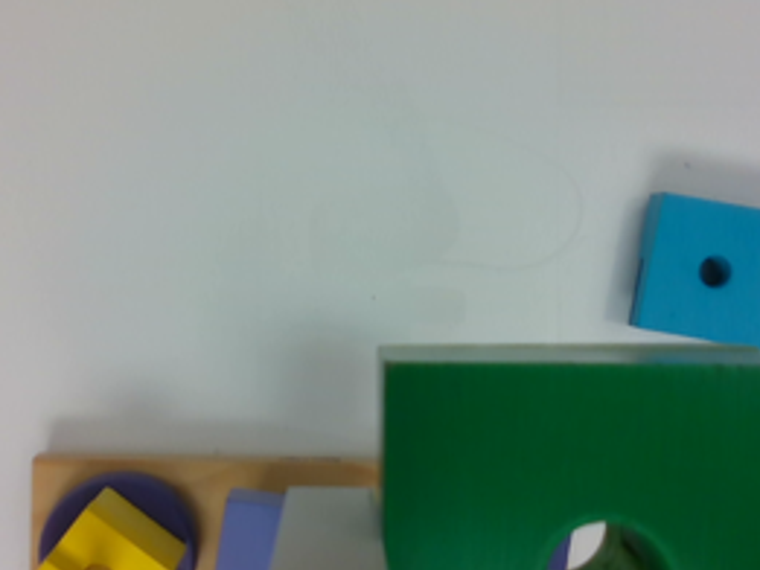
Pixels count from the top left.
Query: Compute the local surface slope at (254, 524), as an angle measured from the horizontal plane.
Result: Around 3°.
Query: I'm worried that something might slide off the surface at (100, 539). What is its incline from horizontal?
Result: Around 3°.
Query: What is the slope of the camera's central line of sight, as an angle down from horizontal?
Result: Around 87°.
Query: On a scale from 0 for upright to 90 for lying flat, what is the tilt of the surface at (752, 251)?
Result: Around 90°.
